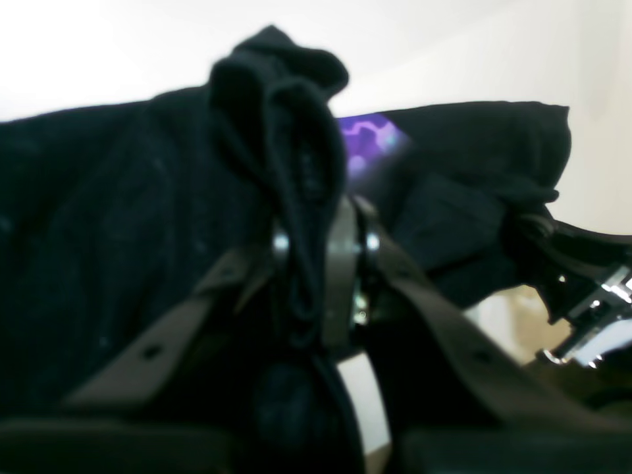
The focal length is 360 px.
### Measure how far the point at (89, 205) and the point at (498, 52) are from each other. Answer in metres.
0.322 metres.

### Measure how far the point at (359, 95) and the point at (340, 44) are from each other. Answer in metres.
0.033 metres.

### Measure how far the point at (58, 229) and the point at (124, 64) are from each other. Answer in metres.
0.083 metres.

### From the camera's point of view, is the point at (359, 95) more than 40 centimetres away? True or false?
False.

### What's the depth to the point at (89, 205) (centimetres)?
16.5 centimetres.

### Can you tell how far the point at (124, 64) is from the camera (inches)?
6.7 inches.

